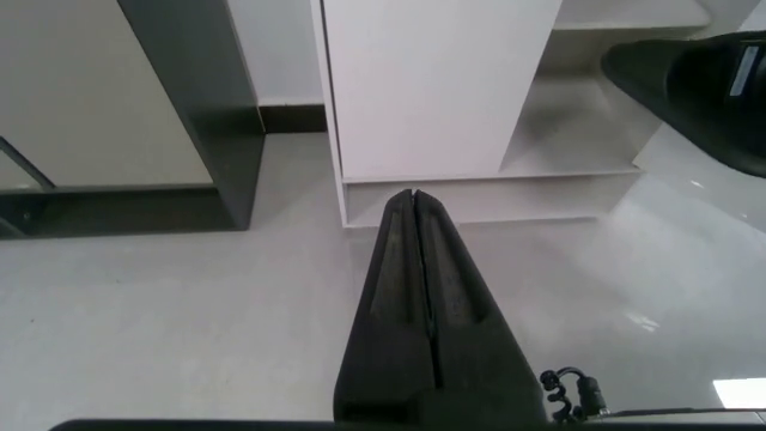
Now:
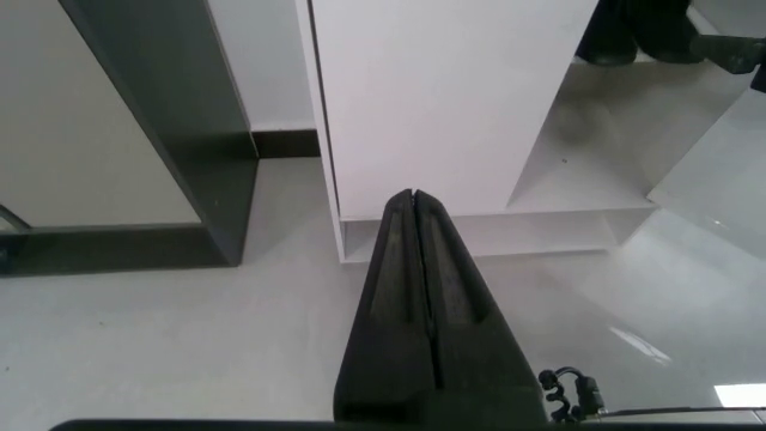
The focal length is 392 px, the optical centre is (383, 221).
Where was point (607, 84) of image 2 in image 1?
[597, 59]
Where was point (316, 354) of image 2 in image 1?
[320, 310]
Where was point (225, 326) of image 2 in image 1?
[235, 284]
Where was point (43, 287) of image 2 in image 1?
[64, 249]
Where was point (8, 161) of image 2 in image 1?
[40, 118]
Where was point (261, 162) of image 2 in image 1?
[268, 137]
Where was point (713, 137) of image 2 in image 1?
hidden
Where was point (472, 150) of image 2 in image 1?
[465, 110]
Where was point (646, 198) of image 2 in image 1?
[632, 163]
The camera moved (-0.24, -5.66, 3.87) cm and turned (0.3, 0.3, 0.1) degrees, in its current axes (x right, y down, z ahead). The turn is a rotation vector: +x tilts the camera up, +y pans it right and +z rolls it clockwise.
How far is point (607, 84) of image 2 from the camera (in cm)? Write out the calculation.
In image 1: (597, 59)
Lens distortion: small
With the camera's turn undone = (597, 59) rotated by (-0.3, -0.3, -0.1) degrees = (594, 61)
Parallax in y = 61 − 84 = -23 px
Pixels from centre = 61 − 221 = -160 px
Depth = (focal length × move down − pixels from centre × move ahead) ÷ parallax = (392 × (-5.66) − (-160) × 3.87) ÷ (-23) = (-2218.72 − (-619.2)) ÷ (-23) = -1599.52 ÷ (-23) = 69.5 cm
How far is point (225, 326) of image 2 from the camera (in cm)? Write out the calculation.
In image 1: (235, 284)
Lens distortion: small
With the camera's turn undone = (235, 284) rotated by (-0.3, -0.3, -0.1) degrees = (233, 286)
Parallax in y = 286 − 326 = -40 px
Pixels from centre = 286 − 221 = 65 px
Depth = (focal length × move down − pixels from centre × move ahead) ÷ parallax = (392 × (-5.66) − 65 × 3.87) ÷ (-40) = (-2218.72 − 251.55) ÷ (-40) = -2470.27 ÷ (-40) = 61.8 cm
